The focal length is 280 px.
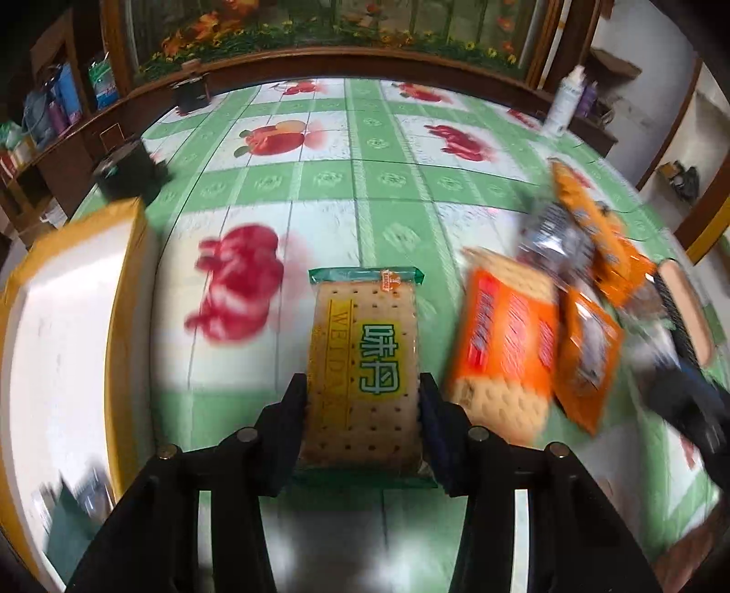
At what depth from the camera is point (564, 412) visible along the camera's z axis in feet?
0.422

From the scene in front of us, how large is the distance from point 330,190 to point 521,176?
0.220 meters

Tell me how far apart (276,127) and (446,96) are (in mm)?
318

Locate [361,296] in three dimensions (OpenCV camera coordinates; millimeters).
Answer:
(-1, -5, 130)

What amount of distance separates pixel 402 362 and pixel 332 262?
0.263 feet

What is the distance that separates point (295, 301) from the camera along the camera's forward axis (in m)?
0.153

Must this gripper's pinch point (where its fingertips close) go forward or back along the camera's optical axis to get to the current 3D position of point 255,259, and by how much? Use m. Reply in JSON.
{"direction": "forward", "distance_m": 0.035}

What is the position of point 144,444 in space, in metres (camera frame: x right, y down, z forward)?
(-0.102, 0.064, 0.089)

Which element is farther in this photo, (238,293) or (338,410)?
(238,293)

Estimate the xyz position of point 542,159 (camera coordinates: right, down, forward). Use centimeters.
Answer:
(25.4, -20.8, 29.7)

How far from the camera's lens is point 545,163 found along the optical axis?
0.964 feet

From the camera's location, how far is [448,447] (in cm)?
7.4

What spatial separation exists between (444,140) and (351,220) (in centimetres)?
18.9

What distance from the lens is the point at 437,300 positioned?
16.0cm

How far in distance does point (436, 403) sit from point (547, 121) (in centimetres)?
61.2

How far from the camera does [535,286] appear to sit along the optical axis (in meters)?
0.145

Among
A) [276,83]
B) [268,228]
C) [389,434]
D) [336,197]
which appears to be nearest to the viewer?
[389,434]

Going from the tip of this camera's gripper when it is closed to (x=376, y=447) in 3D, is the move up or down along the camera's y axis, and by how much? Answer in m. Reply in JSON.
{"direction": "down", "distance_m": 0.018}

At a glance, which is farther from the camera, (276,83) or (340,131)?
(276,83)

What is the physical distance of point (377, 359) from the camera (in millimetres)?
115

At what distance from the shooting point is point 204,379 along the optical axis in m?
0.125

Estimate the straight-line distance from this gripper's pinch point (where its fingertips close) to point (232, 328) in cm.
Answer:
7.5

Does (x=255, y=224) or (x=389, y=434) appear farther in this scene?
(x=255, y=224)

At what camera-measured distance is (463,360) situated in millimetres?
121

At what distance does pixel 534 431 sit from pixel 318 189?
213 mm

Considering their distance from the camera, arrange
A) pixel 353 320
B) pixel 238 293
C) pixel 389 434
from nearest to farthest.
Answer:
pixel 389 434 < pixel 353 320 < pixel 238 293

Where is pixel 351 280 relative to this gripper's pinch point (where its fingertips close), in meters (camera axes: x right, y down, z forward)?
(-0.005, -0.047, 0.005)
